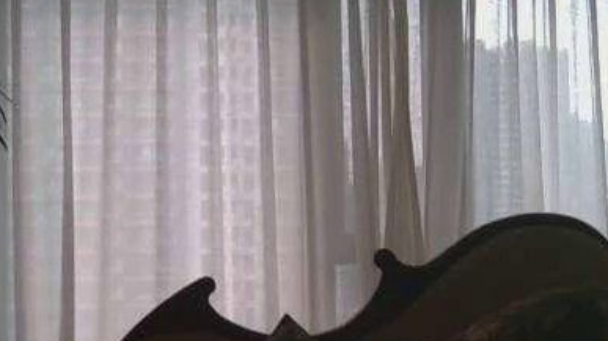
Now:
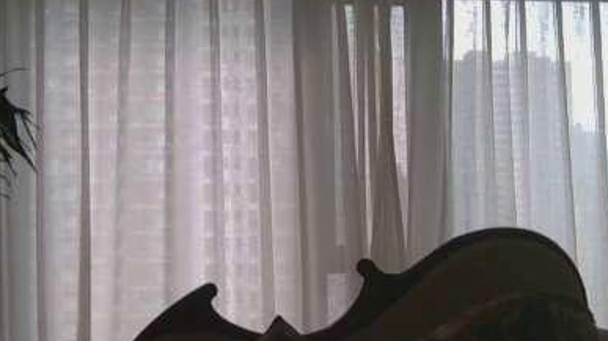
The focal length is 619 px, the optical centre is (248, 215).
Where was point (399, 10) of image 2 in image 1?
out of view
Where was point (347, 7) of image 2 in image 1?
out of view
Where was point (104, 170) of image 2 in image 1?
[89, 151]
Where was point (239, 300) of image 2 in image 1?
[239, 295]
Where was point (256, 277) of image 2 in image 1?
[258, 269]
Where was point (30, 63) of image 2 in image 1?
[6, 34]
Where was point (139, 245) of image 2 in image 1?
[127, 235]
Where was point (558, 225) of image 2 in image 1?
[589, 213]
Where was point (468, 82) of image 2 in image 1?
[492, 54]
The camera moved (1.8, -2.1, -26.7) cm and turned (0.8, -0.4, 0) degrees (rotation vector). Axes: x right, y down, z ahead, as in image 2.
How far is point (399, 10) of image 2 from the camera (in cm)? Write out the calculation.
Same point in image 1: out of view, so can't triangulate
Depth by eye ≈ 284.8 cm
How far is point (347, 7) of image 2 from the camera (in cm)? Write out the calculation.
Same point in image 1: out of view, so can't triangulate
Depth by eye ≈ 281.5 cm
